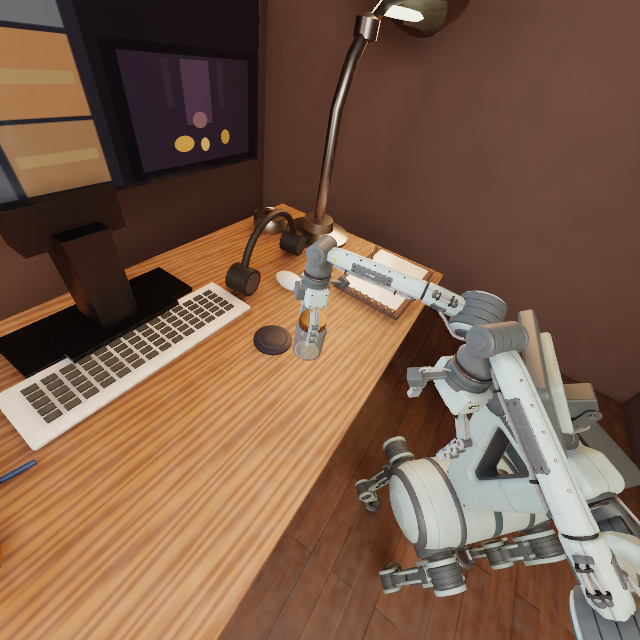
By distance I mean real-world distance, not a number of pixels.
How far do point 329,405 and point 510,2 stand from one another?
6.986 feet

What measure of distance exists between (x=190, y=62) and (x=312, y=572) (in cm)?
184.9

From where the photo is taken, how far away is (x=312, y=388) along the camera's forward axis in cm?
96.2

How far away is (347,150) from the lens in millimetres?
2282

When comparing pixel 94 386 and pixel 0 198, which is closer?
pixel 0 198

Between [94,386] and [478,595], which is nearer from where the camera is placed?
[94,386]

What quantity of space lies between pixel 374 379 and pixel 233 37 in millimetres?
1196

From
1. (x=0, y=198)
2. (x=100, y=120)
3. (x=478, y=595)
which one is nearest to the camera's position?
(x=0, y=198)

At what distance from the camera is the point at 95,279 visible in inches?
33.62

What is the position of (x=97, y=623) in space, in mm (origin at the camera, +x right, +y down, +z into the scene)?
(-401, 546, 536)

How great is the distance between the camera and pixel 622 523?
546mm

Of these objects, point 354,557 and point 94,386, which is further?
point 354,557

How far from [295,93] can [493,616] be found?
10.627 ft

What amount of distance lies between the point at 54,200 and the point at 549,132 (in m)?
2.25

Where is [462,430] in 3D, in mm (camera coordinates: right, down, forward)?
(229, 177, 477)

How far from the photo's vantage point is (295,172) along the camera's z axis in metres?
2.63

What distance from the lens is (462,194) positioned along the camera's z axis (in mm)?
2021

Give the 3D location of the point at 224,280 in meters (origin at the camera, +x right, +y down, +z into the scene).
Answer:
(-0.412, -0.171, 1.285)

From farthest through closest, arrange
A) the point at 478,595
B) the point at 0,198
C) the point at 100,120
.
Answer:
1. the point at 478,595
2. the point at 100,120
3. the point at 0,198

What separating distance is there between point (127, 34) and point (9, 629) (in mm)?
1249

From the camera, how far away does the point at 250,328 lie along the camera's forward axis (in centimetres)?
110.8

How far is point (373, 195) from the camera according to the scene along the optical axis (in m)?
2.36

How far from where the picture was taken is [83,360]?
0.88 metres
